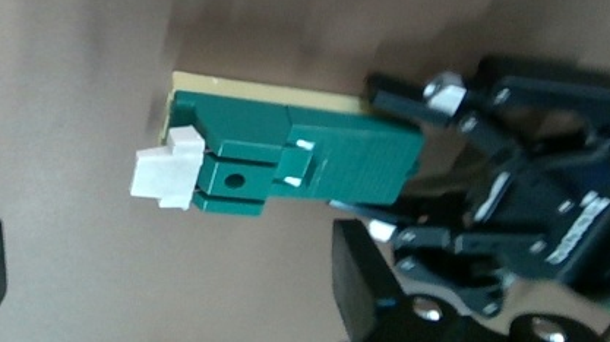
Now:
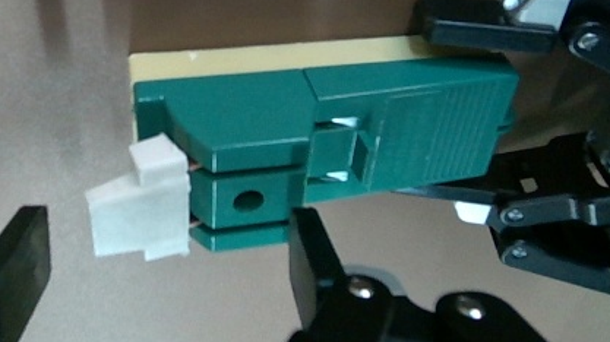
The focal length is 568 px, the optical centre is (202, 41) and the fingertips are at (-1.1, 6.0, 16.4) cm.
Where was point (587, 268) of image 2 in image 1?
[451, 285]
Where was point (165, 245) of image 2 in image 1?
[175, 198]
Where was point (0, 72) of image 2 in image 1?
[85, 65]
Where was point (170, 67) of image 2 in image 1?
[199, 85]
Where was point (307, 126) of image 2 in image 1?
[282, 141]
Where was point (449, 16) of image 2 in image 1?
[388, 89]
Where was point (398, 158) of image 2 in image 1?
[336, 179]
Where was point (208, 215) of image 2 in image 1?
[207, 185]
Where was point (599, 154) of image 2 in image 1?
[471, 206]
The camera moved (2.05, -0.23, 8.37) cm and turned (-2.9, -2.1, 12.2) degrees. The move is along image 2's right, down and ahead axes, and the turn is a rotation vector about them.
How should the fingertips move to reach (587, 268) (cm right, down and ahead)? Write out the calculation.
Same point in image 1: (451, 285)
Lens distortion: small
With the camera's turn undone = (451, 285) rotated by (2.9, 2.1, -12.2) degrees = (515, 196)
Parallax in x = 515 - 587 = -72 px
Pixels from centre = 515 - 202 = 313 px
Depth = (focal length · move right - pixels from centre · move ahead) / parallax = (568 · 2.05 - 313 · 8.37) / (-72) = (1164.4 - 2619.81) / (-72) = -1455.41 / (-72) = 20.2 cm
Right of the camera ≈ 13.8 cm
Down from the camera ≈ 8.2 cm
Offset = (right, down, depth) - fingertips = (13.8, 8.2, 20.2) - (-1.1, 6.0, 16.4) = (14.9, 2.2, 3.8) cm
Would closing now pinch that exact spot? no
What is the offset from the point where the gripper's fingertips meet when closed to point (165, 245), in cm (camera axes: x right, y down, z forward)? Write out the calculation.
Same point in image 1: (175, 198)
Lens distortion: small
With the camera's turn undone = (175, 198) rotated by (2.9, 2.1, -12.2) degrees = (226, 168)
Parallax in y = 168 - 245 = -77 px
Pixels from centre = 168 - 41 = 127 px
Depth = (focal length · move down - pixels from centre · move ahead) / parallax = (568 · (-0.23) - 127 · 8.37) / (-77) = (-130.64 - 1062.99) / (-77) = -1193.63 / (-77) = 15.5 cm
Right of the camera = (x - centre x) · depth / focal length = (165 - 202) · 15.5 / 568 = -1.0 cm
Down from the camera = (y - centre y) · depth / focal length = (245 - 41) · 15.5 / 568 = 5.6 cm
Offset = (right, down, depth) - fingertips = (-1.0, 5.6, 15.5) - (-1.1, 6.0, 16.4) = (0.1, -0.4, -0.9) cm
Would closing now pinch that exact spot? yes
